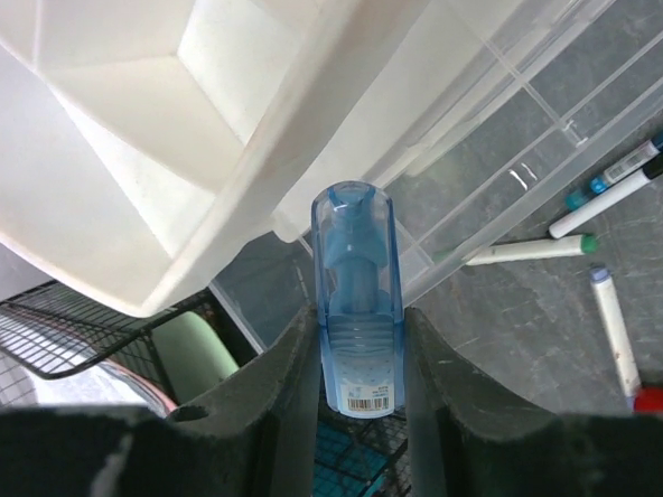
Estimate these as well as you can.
<question>Can you estimate how far pixel (465, 105) is from pixel (234, 26) in cm? Just the number.</question>
<answer>21.0</answer>
<question>Length of the straight line joining pixel (521, 74) and pixel (175, 308) in cm? Just the number.</question>
<answer>25.6</answer>
<question>How far off is pixel (521, 74) from whoever took this picture in cm? Just the number.</question>
<answer>28.7</answer>
<question>Looking at this photo, what's the depth of pixel (454, 193) in cm? Just the number.</question>
<answer>35.0</answer>
